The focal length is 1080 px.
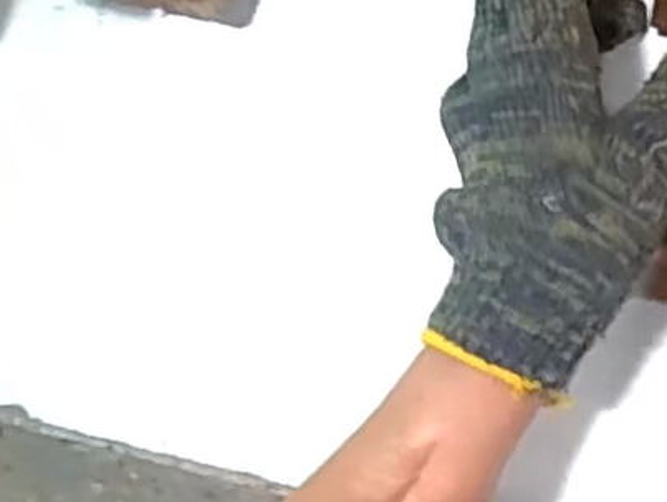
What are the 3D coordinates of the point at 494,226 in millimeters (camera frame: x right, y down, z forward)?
(48, -8, 323)

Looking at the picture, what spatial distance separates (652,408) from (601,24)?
139 mm

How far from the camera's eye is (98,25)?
44.3 cm

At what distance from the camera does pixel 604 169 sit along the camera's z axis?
1.028 ft

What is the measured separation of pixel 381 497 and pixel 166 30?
0.690ft

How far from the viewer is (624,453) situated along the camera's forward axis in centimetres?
38.3

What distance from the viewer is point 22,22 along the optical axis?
45.2 centimetres

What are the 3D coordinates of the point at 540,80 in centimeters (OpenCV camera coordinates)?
(6.3, -5.2, 32.4)

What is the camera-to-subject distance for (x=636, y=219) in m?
0.32

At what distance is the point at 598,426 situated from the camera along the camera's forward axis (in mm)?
386

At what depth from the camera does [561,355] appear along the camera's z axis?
0.32m

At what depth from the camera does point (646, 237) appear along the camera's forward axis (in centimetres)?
31.6

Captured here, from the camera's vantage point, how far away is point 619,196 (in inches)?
12.31

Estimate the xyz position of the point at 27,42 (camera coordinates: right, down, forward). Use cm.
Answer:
(-11.6, -8.1, 45.0)

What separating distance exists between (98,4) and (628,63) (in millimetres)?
205
